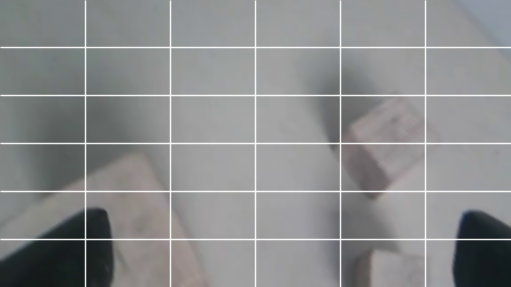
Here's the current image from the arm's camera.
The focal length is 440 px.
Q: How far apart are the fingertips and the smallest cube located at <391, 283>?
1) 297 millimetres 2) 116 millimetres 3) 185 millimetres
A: 3)
